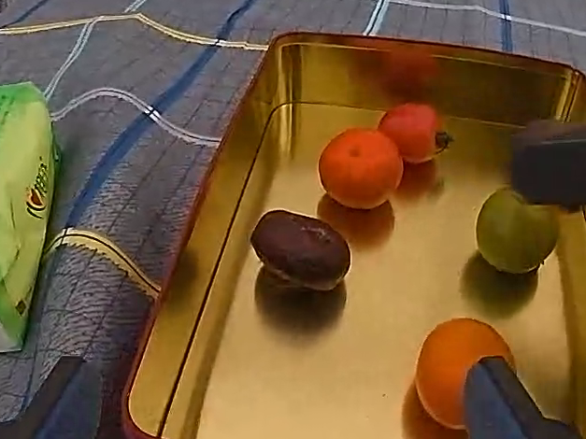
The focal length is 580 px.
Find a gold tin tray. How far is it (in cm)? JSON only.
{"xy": [299, 385], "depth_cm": 21.3}
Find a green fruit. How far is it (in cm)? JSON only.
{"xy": [518, 233], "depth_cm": 22.8}
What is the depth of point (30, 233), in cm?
23.7
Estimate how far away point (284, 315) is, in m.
0.236
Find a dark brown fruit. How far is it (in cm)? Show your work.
Pixel: (299, 249)
Opposite edges: (251, 239), (350, 263)
Apparent size = sqrt((350 - 251)**2 + (263 - 239)**2) = 102 px
Physical size ~ 4.0 cm
Depth = focal length * physical size / apparent size = 580 * 4.0 / 102 = 22.7 cm
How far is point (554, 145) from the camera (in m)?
0.156
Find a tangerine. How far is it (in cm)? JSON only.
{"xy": [450, 351], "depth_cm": 18.6}
